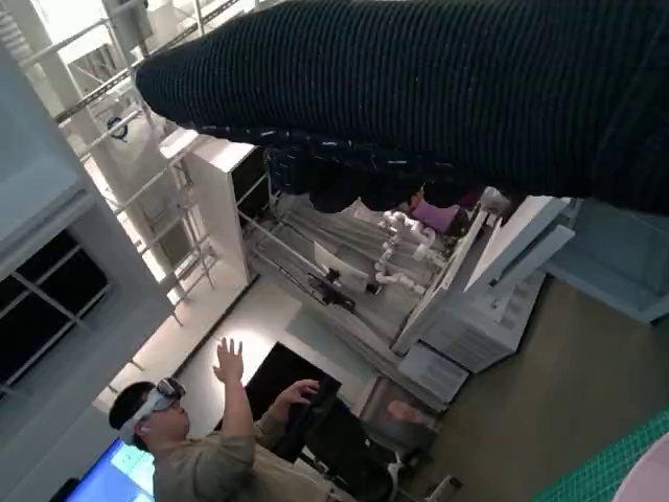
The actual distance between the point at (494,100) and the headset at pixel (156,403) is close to 129.3 cm.
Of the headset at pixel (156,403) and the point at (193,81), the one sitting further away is the headset at pixel (156,403).
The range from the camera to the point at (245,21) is 8.7 cm.
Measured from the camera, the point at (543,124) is 6.6 cm away.
